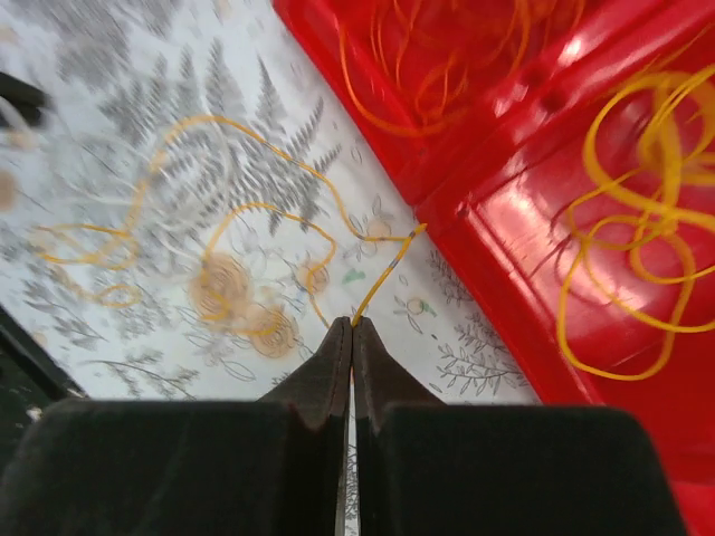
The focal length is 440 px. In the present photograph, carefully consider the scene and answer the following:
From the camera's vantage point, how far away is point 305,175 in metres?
0.237

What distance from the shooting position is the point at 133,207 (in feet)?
0.866

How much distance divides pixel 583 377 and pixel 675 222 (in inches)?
3.40

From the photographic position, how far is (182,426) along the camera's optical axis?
33 millimetres

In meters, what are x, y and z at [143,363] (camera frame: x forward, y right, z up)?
(0.266, -0.131, -0.055)

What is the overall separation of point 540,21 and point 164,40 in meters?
0.206

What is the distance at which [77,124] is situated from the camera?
272mm

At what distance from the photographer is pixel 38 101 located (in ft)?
0.536

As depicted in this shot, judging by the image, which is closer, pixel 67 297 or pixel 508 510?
pixel 508 510

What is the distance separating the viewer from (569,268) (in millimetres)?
203

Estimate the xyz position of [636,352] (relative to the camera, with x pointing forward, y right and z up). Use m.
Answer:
(0.195, 0.125, -0.036)

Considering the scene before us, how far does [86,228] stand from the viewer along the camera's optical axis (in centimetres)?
27.3

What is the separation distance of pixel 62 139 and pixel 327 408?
0.959 ft

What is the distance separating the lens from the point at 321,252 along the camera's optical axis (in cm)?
23.6

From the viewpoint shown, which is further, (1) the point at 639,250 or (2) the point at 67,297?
(2) the point at 67,297

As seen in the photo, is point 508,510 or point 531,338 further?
point 531,338

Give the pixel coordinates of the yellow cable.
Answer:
(385, 274)

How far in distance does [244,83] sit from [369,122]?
99mm
